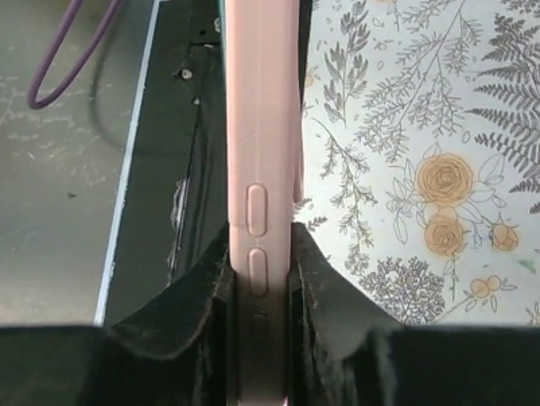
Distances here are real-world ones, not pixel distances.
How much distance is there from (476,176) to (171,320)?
1.124ft

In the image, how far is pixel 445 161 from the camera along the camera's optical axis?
1.276 feet

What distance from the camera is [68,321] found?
1.505ft

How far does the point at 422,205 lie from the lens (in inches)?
15.28

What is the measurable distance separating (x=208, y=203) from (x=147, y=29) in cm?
19.1

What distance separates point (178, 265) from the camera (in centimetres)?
43.8

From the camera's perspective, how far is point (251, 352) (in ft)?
0.37

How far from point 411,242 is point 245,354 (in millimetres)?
294

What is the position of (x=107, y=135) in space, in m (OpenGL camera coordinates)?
(-0.152, 0.063, -0.488)

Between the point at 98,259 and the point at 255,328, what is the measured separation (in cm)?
38.2

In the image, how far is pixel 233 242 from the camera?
0.340 feet

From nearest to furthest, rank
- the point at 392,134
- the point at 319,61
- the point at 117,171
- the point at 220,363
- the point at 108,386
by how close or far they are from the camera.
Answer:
the point at 108,386 → the point at 220,363 → the point at 392,134 → the point at 319,61 → the point at 117,171

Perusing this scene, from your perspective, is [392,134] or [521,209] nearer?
[521,209]

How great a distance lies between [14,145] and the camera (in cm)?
52.3

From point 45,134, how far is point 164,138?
137mm

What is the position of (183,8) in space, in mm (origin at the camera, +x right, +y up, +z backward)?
(-82, 184, -490)

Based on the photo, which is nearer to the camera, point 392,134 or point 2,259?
point 392,134

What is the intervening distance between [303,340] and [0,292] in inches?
19.38

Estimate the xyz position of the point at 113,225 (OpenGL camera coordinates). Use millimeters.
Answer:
(-137, -20, -465)

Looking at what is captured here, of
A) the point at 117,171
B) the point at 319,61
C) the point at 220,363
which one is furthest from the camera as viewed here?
the point at 117,171

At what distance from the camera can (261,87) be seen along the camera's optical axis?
87 mm

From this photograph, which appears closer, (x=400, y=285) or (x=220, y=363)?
(x=220, y=363)

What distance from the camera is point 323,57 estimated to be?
0.44 metres
